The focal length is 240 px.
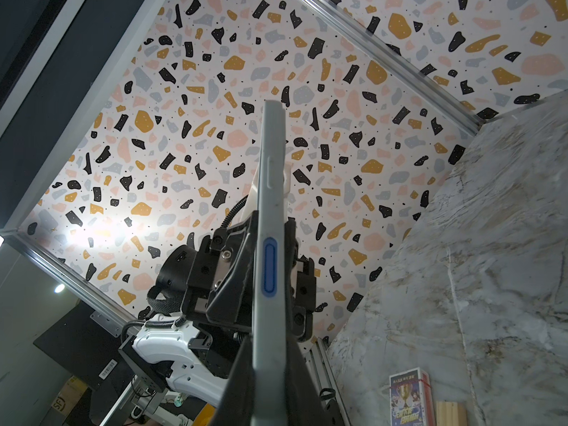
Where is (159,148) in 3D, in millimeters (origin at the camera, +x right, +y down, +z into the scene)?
(-382, -184, 702)

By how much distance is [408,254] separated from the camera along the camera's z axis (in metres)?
0.603

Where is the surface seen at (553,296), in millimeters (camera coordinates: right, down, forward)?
(323, 94, 311)

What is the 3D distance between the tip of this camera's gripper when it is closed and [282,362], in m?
0.020

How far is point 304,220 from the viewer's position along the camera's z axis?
2.373ft

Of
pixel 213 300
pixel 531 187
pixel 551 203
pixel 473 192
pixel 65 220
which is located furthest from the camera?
pixel 65 220

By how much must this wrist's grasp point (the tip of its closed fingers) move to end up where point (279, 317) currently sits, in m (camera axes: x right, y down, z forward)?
(0.004, -0.016, -0.013)

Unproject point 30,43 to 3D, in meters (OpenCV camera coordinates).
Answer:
(-1.525, -0.951, 1.326)

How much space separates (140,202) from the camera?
0.701 meters

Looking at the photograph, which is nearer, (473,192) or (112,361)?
(473,192)

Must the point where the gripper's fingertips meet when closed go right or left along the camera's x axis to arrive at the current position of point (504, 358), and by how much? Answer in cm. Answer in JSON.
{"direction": "right", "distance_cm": 27.6}

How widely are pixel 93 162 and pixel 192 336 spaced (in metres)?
0.680

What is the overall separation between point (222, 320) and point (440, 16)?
70.7 cm

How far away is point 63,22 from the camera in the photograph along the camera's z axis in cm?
136.5

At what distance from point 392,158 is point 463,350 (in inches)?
19.50

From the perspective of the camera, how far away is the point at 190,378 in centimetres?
40.1

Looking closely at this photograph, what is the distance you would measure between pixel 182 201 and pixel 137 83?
1.183ft

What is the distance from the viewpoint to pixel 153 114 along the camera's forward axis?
0.700 metres

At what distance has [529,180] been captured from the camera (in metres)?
0.438

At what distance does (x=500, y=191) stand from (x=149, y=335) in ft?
2.156

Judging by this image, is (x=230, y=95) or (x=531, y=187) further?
(x=230, y=95)

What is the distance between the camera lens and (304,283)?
0.203 meters

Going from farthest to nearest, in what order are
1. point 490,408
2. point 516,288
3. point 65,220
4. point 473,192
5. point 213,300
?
point 65,220
point 473,192
point 516,288
point 490,408
point 213,300

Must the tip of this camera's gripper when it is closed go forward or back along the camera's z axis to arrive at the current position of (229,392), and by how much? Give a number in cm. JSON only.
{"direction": "back", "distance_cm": 2.9}

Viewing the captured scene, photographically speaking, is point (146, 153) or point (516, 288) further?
point (146, 153)

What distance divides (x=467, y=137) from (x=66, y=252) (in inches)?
48.25

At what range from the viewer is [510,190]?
18.03 inches
